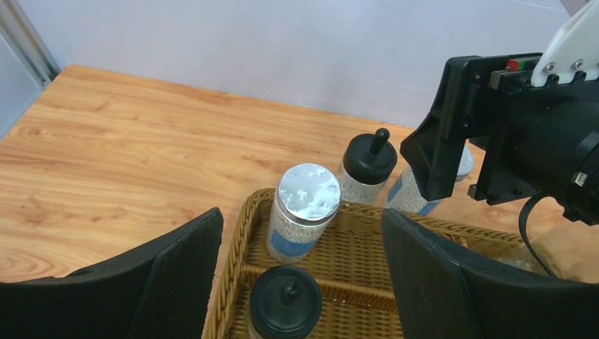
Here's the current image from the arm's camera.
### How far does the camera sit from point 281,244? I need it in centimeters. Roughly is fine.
Around 33 cm.

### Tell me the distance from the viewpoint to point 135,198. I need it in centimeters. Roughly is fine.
Around 42 cm.

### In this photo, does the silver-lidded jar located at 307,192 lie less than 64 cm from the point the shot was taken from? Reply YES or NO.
YES.

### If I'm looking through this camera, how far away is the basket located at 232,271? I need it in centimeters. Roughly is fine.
Around 32 cm.

